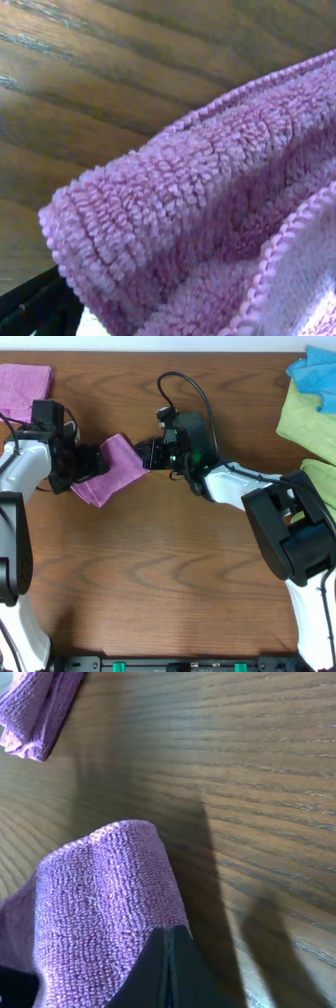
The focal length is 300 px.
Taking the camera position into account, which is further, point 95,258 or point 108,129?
point 108,129

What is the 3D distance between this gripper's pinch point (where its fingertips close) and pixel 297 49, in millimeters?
80

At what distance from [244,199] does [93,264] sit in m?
0.04

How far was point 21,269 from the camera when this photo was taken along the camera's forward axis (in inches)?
3.82

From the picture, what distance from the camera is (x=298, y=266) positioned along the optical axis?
0.07 meters

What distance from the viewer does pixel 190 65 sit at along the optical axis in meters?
0.09

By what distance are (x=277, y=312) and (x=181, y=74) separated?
7.0cm

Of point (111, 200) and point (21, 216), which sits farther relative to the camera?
point (21, 216)

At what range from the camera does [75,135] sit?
3.51 inches

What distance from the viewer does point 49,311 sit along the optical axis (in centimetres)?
8.2

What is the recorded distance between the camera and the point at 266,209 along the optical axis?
8.5cm

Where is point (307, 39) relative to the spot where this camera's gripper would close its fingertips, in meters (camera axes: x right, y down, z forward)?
(0.034, -0.077, 0.002)

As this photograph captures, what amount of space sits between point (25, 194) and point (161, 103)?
46 mm

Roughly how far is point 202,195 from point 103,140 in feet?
0.12

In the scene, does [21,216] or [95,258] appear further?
[21,216]

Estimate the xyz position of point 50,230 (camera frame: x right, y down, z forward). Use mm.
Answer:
(-25, 13, 69)

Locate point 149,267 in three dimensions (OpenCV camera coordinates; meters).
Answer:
(-0.004, 0.024, 0.074)

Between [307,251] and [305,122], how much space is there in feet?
0.12

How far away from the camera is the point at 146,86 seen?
0.09m

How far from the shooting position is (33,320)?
7.5 cm

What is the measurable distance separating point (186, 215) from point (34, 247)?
0.05 metres

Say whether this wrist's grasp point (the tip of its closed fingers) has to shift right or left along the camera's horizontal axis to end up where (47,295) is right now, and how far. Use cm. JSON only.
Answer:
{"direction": "left", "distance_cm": 4.2}

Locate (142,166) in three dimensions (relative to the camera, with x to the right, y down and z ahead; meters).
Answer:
(-0.006, 0.000, 0.074)

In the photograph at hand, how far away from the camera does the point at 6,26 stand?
0.08m
